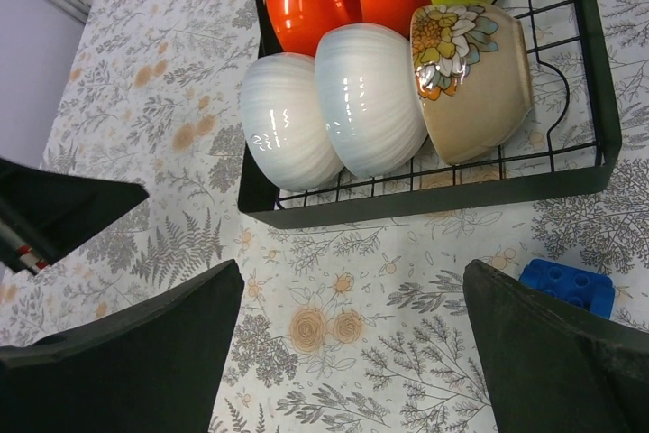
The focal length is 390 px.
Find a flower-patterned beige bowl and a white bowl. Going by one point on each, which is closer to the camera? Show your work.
Flower-patterned beige bowl: pixel (468, 40), depth ≈ 23.2 cm
White bowl: pixel (364, 67), depth ≈ 25.6 cm
Comparison: 23.2 < 25.6
Closer: flower-patterned beige bowl
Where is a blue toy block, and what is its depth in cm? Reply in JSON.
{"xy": [581, 288], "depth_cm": 25.2}
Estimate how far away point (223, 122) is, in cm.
49.4
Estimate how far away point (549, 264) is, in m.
0.268
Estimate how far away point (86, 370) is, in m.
0.065
